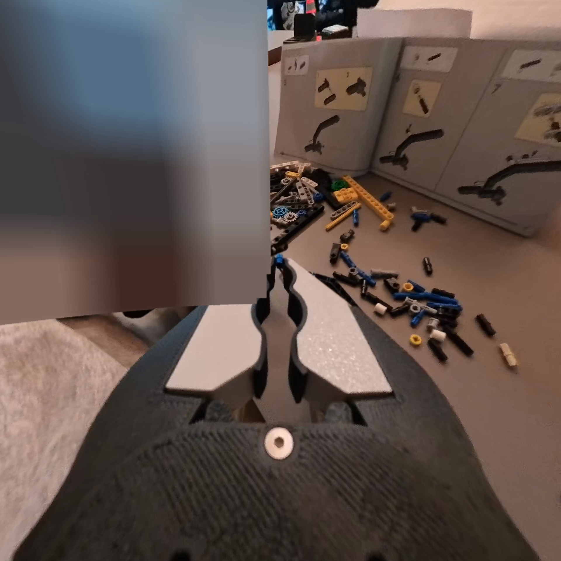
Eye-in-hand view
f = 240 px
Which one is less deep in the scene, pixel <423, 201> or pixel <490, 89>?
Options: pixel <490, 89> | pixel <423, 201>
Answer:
pixel <490, 89>
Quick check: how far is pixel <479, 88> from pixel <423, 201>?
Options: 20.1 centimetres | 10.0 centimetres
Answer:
10.0 centimetres
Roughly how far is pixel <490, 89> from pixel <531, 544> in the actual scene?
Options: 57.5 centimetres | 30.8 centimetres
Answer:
30.8 centimetres
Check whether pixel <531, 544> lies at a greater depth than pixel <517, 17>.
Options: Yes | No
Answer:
No
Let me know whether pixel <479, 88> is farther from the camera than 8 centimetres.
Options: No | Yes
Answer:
Yes
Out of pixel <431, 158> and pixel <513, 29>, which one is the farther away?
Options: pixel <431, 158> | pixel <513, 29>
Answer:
pixel <431, 158>
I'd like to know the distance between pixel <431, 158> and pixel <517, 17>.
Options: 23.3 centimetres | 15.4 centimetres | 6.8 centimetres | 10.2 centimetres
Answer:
10.2 centimetres
